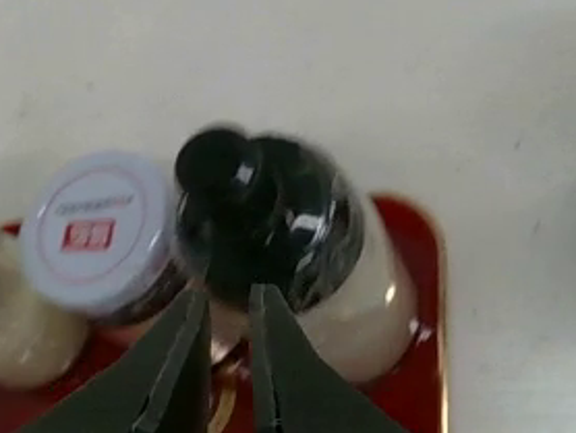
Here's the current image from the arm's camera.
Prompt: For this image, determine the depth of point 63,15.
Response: 48.6 cm

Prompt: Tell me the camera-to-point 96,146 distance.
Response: 43.5 cm

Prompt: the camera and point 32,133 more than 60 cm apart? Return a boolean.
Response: False

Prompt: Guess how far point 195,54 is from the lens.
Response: 44.0 cm

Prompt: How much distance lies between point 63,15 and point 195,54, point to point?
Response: 10.4 cm

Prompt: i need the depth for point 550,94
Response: 36.4 cm

